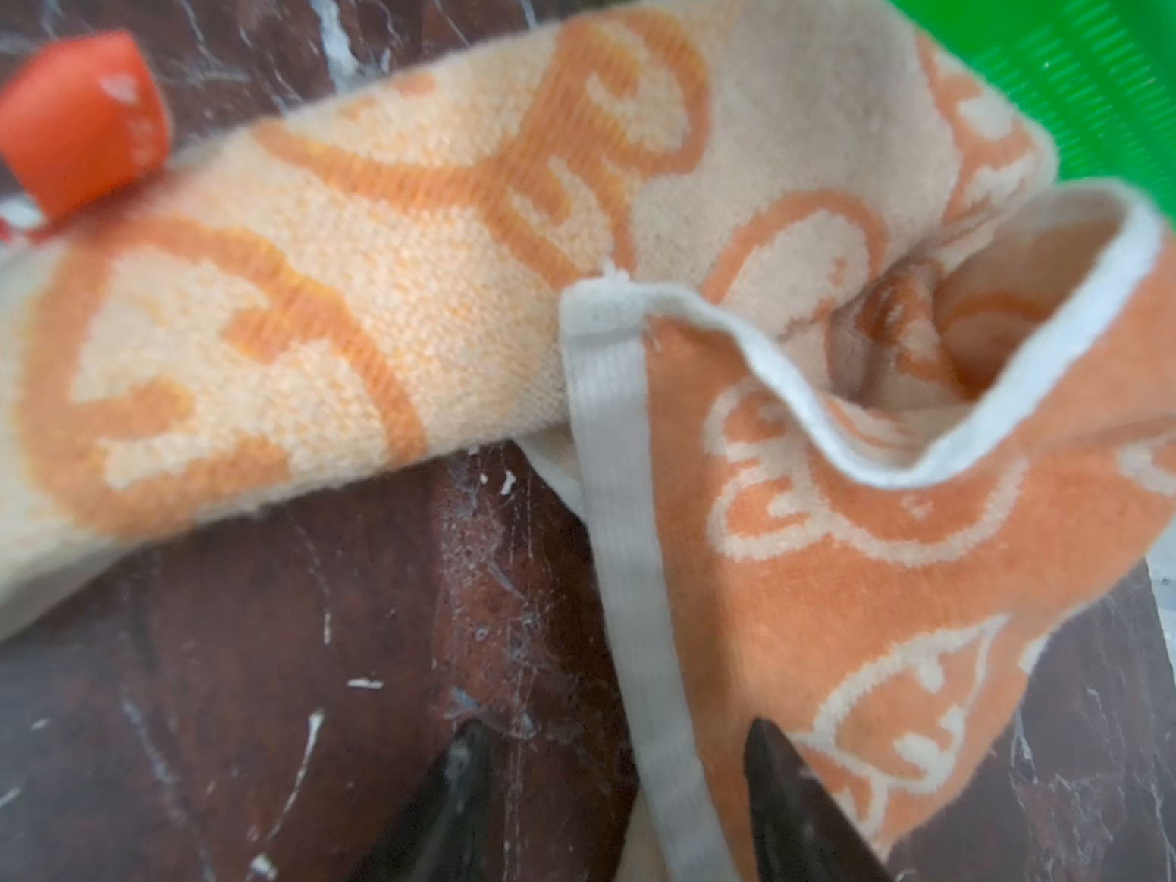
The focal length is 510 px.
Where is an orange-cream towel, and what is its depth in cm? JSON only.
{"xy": [699, 224], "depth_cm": 8.3}
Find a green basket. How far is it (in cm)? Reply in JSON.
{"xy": [1143, 76], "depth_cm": 15.9}
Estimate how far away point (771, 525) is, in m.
0.091
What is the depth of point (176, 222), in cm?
6.3
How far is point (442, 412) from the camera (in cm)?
7.3
